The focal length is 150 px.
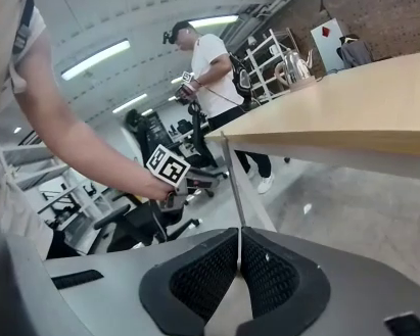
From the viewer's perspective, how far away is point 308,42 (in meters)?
2.19

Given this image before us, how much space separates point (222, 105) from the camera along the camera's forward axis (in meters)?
1.13

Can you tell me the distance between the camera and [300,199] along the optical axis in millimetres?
1024

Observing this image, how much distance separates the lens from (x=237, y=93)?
113.4cm

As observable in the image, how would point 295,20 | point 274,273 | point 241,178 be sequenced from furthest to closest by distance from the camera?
point 295,20 > point 241,178 > point 274,273

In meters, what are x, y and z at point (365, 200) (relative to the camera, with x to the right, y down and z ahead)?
(0.909, 0.222, 0.644)

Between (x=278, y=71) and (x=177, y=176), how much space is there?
85.3 centimetres

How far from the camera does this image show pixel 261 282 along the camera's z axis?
0.260 feet

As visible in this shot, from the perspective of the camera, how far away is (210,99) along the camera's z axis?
1138 millimetres

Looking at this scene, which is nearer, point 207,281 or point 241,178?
point 207,281

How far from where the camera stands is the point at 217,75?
97.1 cm

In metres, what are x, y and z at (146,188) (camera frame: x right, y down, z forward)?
(-0.152, 0.050, 0.367)

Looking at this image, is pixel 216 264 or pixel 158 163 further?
pixel 158 163

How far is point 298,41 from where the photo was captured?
7.840 feet

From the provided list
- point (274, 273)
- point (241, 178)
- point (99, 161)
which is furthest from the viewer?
point (241, 178)

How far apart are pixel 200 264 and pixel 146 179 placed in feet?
1.04

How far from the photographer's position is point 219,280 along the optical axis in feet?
0.30

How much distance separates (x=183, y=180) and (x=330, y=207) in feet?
3.11

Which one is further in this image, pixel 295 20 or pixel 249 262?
pixel 295 20

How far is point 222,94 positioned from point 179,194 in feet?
3.12

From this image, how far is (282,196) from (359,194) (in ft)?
1.91

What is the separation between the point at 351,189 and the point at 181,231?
53.74 inches

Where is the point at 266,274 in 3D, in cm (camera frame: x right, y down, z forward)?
(3.0, 6.2, 7.7)
